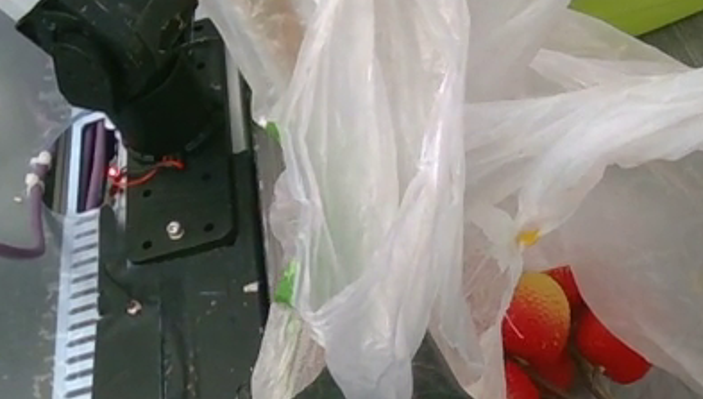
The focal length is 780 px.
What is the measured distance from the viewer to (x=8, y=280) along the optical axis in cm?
50.5

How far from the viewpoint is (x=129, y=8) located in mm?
415

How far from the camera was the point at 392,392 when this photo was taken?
0.101m

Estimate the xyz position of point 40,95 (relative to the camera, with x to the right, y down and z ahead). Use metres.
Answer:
(-0.233, -0.077, 0.602)

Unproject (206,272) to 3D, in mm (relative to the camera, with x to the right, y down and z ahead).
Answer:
(-85, 44, 465)

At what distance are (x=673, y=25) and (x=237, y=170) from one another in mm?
290

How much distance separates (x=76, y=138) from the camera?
563 mm

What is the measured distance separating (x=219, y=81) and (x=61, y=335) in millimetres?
195

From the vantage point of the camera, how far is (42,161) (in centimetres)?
55.4

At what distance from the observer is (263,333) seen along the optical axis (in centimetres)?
43.3

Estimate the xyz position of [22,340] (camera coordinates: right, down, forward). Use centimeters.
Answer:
(-19.7, 8.6, 47.3)

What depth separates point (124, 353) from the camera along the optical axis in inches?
17.62

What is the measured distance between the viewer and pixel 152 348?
44.5 centimetres

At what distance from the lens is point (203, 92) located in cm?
50.7
